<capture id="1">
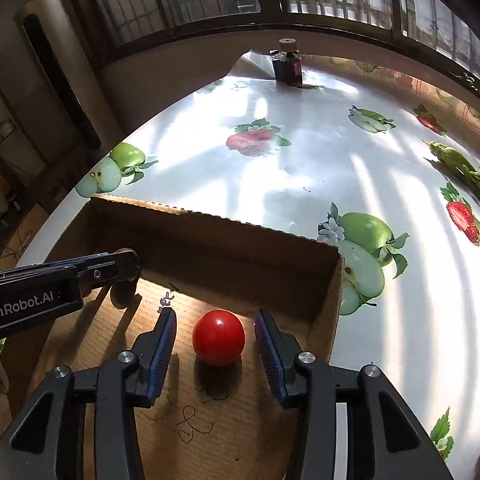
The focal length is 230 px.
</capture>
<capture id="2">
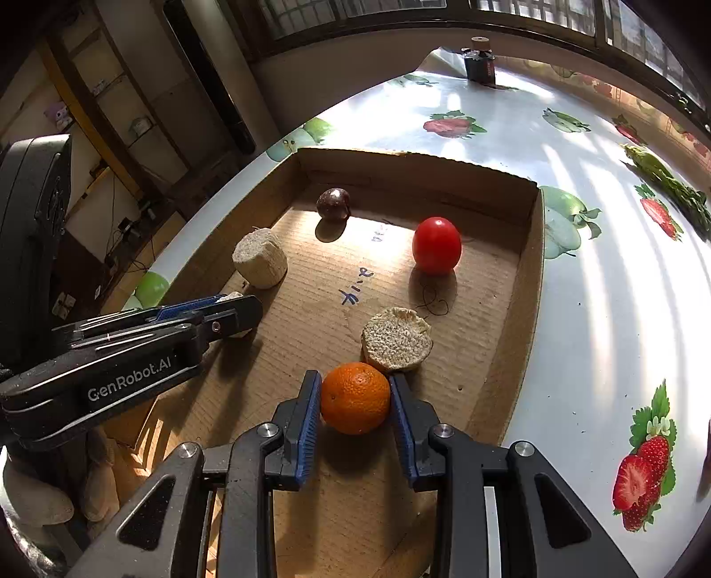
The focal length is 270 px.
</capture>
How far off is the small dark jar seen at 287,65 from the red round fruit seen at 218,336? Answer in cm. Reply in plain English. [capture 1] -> As the crow flies, the red round fruit seen at 218,336 to the small dark jar seen at 287,65 is 45.7 centimetres.
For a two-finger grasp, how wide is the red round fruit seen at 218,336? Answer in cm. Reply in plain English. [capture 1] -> The width of the red round fruit seen at 218,336 is 2.7 centimetres.
